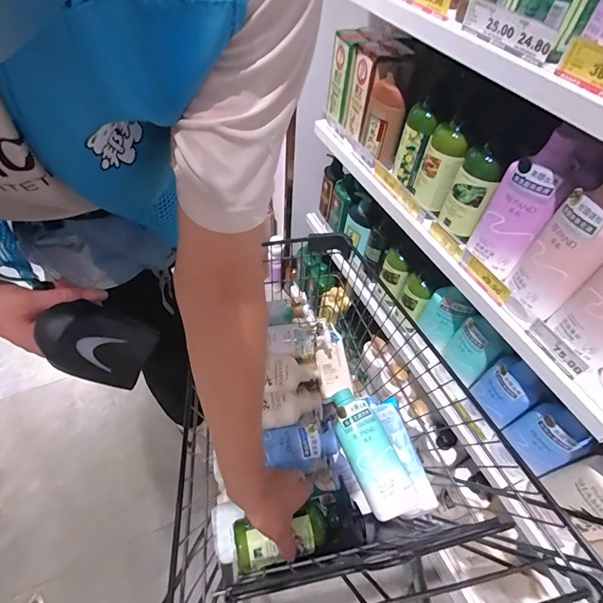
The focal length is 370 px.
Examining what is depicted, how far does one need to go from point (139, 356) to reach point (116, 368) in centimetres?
2.3

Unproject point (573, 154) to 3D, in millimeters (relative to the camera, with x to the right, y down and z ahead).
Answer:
(364, -196, 508)

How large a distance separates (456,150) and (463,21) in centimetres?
17.7

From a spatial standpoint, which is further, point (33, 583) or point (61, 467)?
point (61, 467)

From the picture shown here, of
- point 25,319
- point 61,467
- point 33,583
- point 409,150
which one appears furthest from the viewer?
point 61,467

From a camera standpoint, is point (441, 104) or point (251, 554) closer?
point (251, 554)

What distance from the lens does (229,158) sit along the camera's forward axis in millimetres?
249

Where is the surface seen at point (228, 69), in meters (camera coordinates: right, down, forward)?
(-0.043, -0.135, 0.215)

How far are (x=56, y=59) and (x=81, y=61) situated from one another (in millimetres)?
13

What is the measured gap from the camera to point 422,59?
72.6cm

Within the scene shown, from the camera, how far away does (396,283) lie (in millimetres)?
883

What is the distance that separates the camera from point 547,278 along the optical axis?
1.728ft

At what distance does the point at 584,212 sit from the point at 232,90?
1.487ft

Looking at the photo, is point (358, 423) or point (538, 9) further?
point (358, 423)

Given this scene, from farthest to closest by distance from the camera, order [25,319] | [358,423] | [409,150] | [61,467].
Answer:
[61,467]
[409,150]
[358,423]
[25,319]

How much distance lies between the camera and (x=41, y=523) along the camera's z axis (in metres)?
0.994

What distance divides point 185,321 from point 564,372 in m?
0.526

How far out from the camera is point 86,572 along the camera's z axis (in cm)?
94.0

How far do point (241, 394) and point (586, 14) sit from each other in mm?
554

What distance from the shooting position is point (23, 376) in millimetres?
1245

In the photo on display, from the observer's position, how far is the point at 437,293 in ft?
2.526

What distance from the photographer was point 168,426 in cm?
115.1

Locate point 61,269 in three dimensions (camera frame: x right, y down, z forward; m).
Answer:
(-0.355, -0.046, 0.530)
